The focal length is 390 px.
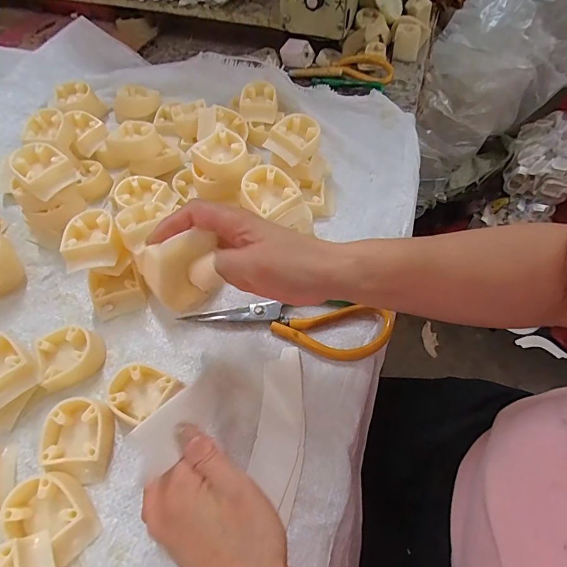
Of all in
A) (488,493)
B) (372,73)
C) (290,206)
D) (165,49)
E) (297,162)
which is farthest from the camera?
(165,49)

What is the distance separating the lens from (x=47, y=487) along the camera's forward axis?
0.275 meters

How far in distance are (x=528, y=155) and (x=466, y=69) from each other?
0.296 meters

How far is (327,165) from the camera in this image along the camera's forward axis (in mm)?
471

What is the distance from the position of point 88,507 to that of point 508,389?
17.66 inches

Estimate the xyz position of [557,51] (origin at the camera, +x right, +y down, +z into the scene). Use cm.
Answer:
(75.4, -63.9, 107.8)

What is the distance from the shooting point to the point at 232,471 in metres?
0.225

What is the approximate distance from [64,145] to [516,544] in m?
0.556

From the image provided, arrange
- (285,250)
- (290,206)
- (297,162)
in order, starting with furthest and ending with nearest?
(297,162)
(290,206)
(285,250)

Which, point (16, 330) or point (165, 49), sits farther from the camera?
point (165, 49)

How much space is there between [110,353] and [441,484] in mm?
325

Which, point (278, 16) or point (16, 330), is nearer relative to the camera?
point (16, 330)

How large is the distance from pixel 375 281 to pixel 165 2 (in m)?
0.629

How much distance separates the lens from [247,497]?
0.215 meters

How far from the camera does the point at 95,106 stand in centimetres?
53.5

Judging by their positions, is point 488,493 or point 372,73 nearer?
point 488,493

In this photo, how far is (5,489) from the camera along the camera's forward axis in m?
0.290

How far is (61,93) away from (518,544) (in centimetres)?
67.5

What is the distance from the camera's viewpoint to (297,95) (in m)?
0.552

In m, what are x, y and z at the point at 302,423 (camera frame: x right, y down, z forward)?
(0.015, 0.112, 0.313)

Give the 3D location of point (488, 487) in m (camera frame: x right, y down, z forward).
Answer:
(0.146, 0.146, 0.280)

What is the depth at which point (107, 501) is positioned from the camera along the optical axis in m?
0.289

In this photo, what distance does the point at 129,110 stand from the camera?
0.535 metres
